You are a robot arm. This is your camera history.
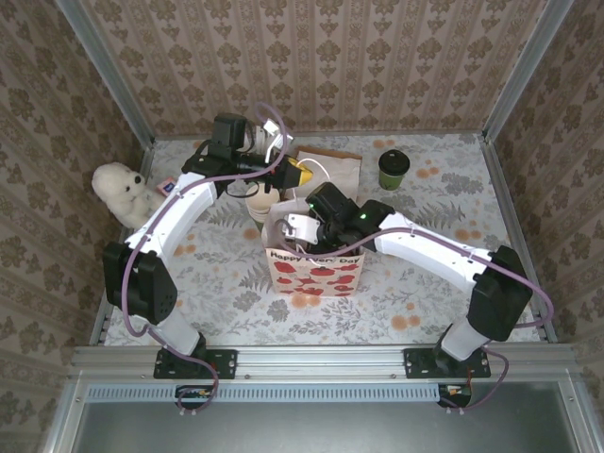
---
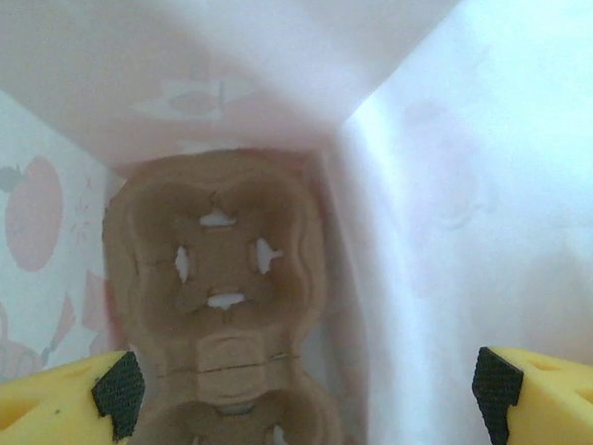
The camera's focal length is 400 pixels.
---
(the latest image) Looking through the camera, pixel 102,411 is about 0.078 meters away.
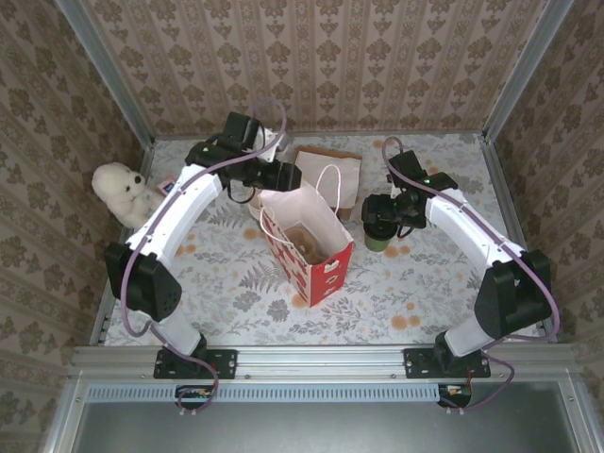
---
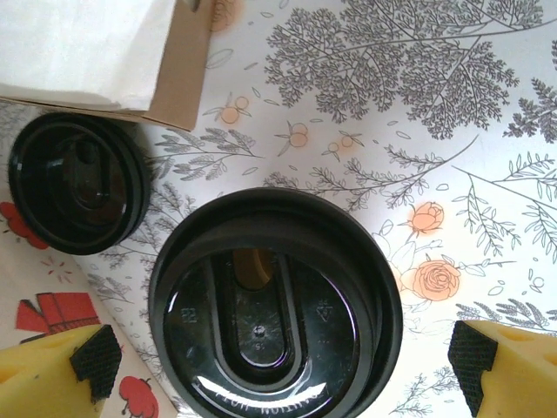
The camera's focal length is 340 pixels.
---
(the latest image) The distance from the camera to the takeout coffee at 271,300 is 0.114 meters.
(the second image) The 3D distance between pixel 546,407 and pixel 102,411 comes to 0.083 meters.
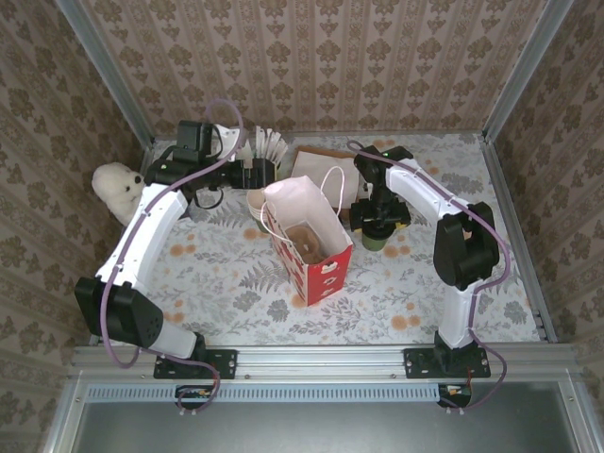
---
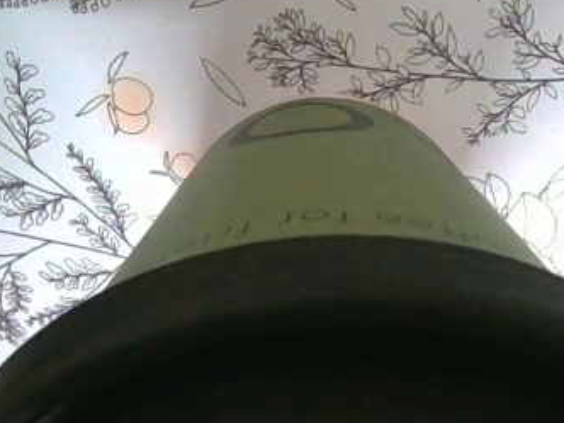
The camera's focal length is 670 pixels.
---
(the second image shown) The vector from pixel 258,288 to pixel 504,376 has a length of 0.171 meters.
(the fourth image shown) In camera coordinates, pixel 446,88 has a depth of 0.196 meters.
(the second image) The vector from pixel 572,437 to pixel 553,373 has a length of 0.014 meters.
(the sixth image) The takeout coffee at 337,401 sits 0.053 meters from the camera.
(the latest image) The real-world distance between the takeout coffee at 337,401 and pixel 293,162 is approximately 0.050 meters.
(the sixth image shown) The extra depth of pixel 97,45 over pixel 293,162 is 0.056 meters.
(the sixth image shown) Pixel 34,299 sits 0.182 meters from the camera.
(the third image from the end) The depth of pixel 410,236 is 0.209 meters.
